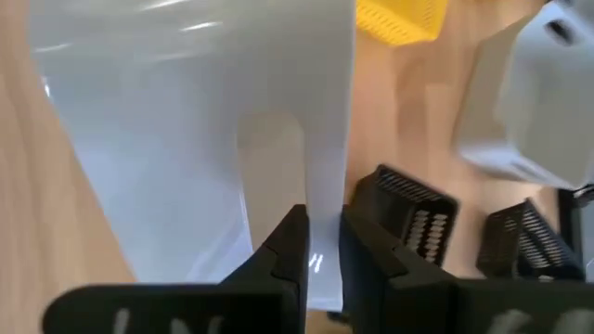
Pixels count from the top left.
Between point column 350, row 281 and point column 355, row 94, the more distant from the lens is point column 355, row 94.
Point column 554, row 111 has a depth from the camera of 41 cm.
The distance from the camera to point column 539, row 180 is 38 cm.
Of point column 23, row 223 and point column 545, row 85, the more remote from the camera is point column 545, row 85.
